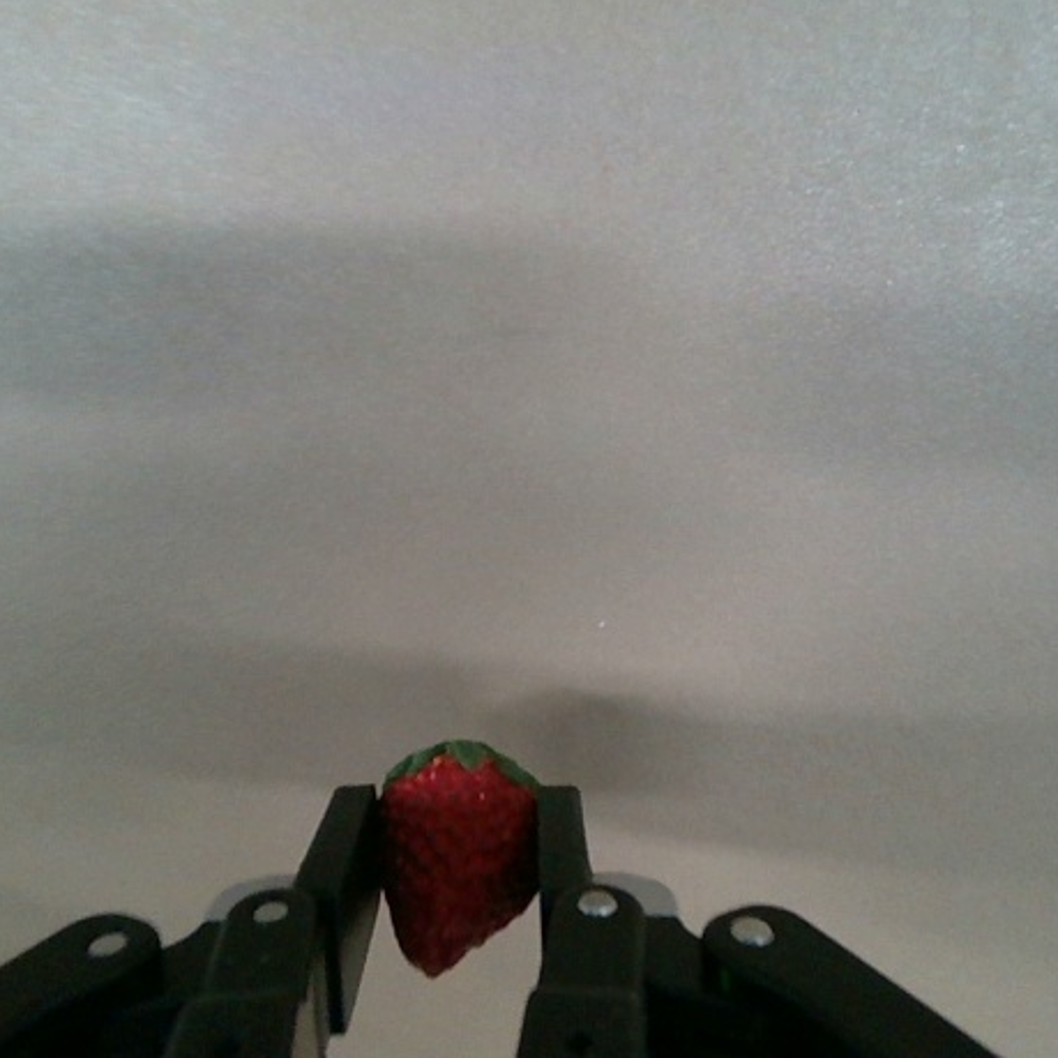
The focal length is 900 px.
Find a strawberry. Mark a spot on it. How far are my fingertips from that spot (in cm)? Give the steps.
Where the fingertips would meet: at (456, 833), depth ≈ 16.4 cm
Strawberry: at (459, 872), depth ≈ 14.4 cm
Forward = object depth - fingertip depth = 14.4 - 16.4 = -2.0 cm
Right of the fingertips ≈ 0.2 cm
Down from the fingertips ≈ -0.1 cm
Distance = √(forward² + right² + down²) = √((-2.0)² + 0.2² + (-0.1)²) = 2.0 cm
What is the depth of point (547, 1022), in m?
0.087
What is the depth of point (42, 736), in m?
0.210
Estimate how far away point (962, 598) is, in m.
0.177
